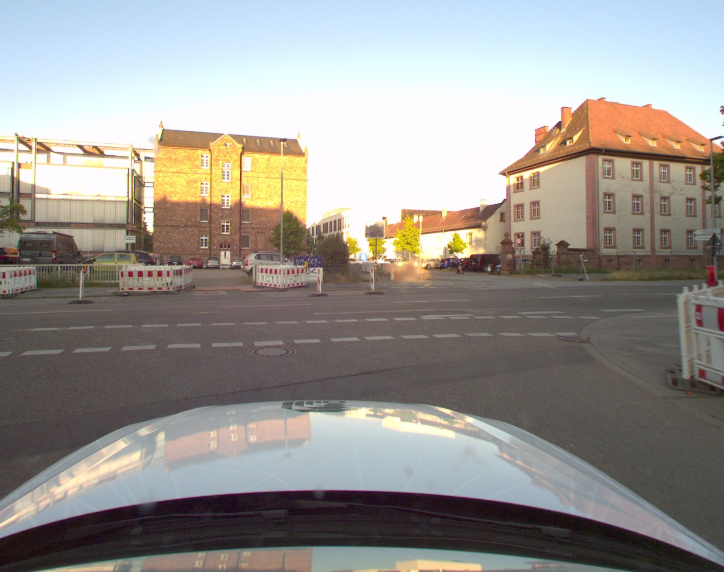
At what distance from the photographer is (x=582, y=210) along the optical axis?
41005 mm

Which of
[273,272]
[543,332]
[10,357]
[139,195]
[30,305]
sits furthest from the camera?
[139,195]

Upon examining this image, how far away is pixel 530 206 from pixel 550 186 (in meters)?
3.18

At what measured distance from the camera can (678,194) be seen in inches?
1743

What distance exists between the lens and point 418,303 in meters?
13.1

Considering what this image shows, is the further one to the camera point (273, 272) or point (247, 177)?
point (247, 177)

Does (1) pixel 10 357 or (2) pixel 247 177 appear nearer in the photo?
(1) pixel 10 357

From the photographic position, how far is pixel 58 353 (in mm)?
5374

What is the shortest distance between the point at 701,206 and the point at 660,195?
5986mm

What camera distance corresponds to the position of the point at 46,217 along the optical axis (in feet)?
151

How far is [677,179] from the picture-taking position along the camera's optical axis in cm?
4415

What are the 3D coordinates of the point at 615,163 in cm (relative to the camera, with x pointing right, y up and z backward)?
(2390, 1182, -4080)

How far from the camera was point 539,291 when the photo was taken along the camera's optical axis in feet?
62.2

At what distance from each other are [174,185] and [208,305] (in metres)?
47.8

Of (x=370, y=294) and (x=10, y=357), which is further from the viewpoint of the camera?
(x=370, y=294)

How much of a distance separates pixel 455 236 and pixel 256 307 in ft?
137

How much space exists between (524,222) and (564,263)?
10274 millimetres

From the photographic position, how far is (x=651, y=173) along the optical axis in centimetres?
4267

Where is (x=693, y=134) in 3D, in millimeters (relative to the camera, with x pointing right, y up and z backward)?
(36713, 17016, -48753)

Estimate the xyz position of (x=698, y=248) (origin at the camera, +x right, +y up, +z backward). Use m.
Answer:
(34.00, 4.10, -45.74)

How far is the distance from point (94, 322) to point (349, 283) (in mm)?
15856

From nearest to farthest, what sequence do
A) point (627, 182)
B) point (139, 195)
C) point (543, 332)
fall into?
1. point (543, 332)
2. point (627, 182)
3. point (139, 195)

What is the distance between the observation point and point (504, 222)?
54086 mm
